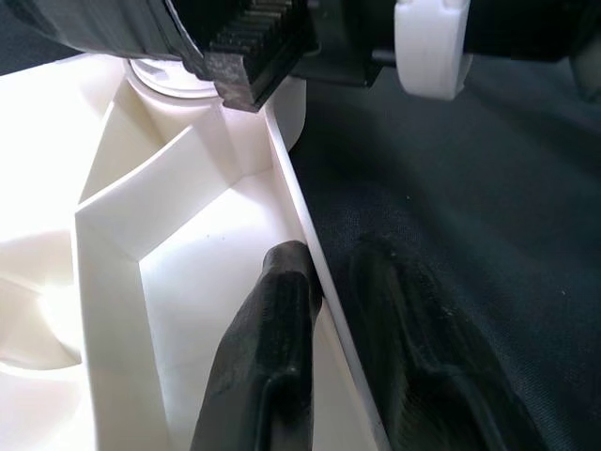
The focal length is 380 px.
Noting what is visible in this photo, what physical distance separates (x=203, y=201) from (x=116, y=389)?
0.066 m

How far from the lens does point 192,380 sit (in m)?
0.124

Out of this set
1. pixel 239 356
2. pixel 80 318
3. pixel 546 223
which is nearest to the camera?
pixel 239 356

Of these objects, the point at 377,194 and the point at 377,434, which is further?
the point at 377,194

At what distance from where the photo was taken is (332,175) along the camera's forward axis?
0.152 metres

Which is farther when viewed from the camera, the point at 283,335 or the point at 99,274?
the point at 99,274

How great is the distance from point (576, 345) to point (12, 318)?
0.188 m

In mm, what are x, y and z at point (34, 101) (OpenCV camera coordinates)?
(-99, -45, 140)

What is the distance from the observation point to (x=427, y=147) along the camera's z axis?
154 mm

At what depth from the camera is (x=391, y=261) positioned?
7.8cm

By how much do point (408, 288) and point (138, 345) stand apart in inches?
3.68

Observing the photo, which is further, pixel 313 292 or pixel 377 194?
pixel 377 194

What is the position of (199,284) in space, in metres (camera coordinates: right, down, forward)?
(-0.038, 0.022, 0.141)

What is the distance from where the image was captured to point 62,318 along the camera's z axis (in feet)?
0.453

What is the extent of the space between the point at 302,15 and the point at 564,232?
0.117 meters

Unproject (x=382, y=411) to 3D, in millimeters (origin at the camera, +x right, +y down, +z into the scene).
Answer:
(15, 35, 72)

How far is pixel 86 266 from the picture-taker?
113mm

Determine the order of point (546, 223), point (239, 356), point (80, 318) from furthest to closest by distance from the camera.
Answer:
point (546, 223)
point (80, 318)
point (239, 356)

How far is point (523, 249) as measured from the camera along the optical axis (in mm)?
131

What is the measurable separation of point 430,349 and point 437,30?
52 mm

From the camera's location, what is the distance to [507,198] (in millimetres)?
141

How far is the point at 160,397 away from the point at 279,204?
0.254ft

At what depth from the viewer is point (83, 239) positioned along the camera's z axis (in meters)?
0.117
